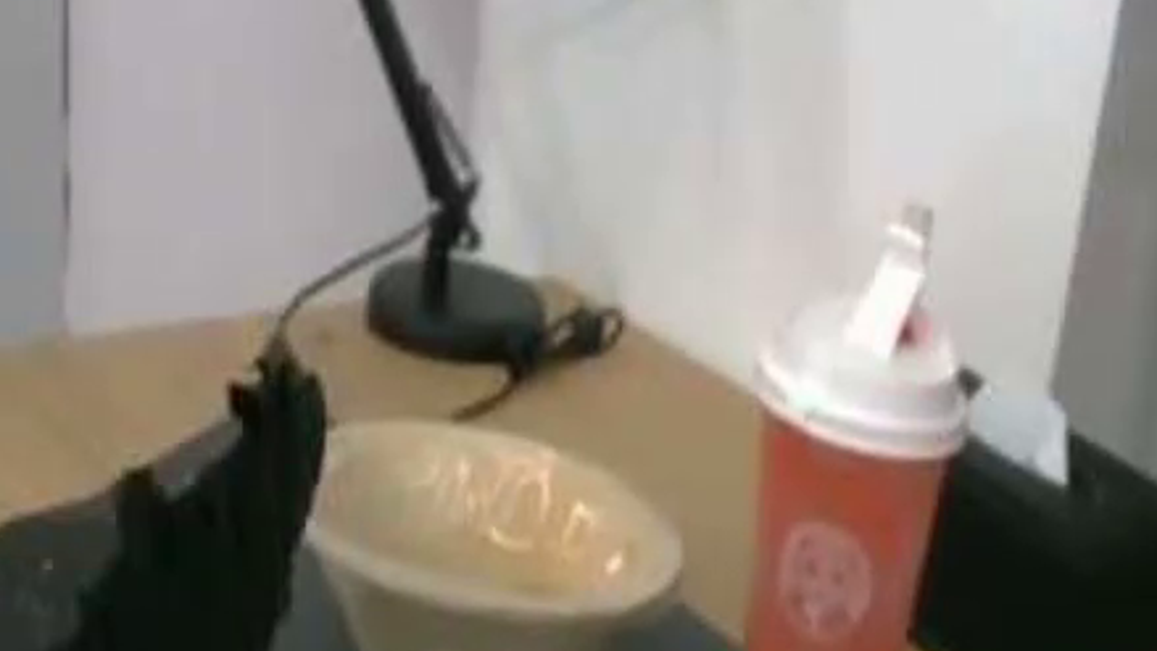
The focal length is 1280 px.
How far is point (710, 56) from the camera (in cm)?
110.2
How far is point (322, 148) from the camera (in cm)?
132.6
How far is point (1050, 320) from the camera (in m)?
0.904
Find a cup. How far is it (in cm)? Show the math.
Position in the image: (857, 378)
Opposite edges: (756, 548), (924, 557)
Span in pixels = √((924 - 756)² + (557 - 548)²) = 168 px
Physical span ≈ 6.8 cm
Distance = focal length × physical span / span in pixels = 1280 × 6.8 / 168 = 51.8 cm
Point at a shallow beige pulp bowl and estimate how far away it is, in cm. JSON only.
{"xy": [454, 523], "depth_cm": 69.4}
